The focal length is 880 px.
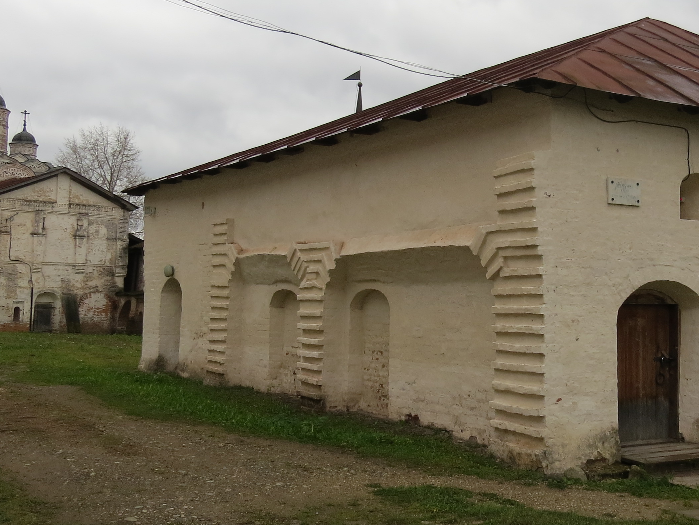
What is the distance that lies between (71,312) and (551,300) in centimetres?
2999

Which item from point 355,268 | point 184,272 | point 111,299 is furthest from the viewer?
point 111,299

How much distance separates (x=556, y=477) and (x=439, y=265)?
129 inches

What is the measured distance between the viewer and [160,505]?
8.04m

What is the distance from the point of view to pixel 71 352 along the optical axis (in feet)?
79.6

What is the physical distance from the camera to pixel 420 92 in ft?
48.7

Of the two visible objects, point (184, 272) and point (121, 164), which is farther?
point (121, 164)

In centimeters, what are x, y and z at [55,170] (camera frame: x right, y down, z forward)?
(-1142, -364, 3578)

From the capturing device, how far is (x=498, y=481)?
8948mm

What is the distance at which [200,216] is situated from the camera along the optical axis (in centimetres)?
1871

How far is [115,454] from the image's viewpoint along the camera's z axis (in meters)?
10.4

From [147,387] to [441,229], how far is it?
7.80m

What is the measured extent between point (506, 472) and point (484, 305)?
2.13 m

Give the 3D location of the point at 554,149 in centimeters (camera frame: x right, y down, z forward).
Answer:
(221, -122, 924)

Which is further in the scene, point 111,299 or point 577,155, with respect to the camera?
point 111,299

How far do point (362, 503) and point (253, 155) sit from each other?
8685mm

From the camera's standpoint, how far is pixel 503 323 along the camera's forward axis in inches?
381

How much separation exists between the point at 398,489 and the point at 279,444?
10.2ft

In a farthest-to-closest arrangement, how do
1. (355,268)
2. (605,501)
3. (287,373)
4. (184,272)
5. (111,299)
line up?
(111,299) → (184,272) → (287,373) → (355,268) → (605,501)

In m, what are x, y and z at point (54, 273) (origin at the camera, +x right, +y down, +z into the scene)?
(-11.47, 0.35, 36.15)

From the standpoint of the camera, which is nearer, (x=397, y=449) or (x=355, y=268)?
(x=397, y=449)

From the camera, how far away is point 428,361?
11.7 m

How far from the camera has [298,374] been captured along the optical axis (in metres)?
14.4
